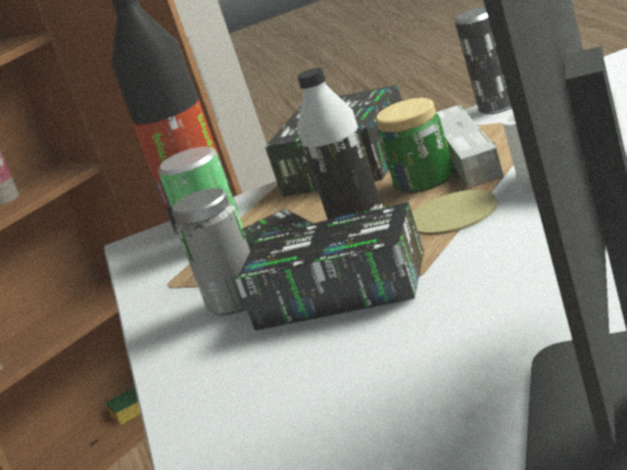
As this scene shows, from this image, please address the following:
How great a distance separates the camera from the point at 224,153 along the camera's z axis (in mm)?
2309

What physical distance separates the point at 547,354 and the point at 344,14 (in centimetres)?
467.7

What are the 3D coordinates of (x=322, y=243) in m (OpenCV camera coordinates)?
(0.009, 0.008, 1.289)

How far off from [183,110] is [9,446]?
1.25 m

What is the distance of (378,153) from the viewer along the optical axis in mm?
1577

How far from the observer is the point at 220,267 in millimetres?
1326

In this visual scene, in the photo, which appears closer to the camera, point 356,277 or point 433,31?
point 356,277

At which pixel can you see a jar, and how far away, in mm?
(213, 248), 1317 mm

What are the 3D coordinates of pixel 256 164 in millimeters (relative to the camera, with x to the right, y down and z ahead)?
(-161, -197, 3557)

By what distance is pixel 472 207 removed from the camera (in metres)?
1.40

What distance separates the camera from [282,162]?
160.9cm

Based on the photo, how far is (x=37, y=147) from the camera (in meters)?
2.58

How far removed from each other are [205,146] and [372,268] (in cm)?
42.4

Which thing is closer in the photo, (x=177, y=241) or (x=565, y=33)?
(x=565, y=33)

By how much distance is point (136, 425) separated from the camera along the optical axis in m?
2.65

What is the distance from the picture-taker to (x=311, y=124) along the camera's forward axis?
140.6cm

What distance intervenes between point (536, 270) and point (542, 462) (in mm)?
336

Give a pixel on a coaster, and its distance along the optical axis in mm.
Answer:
[455,211], 1405 mm

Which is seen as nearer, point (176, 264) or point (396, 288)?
point (396, 288)
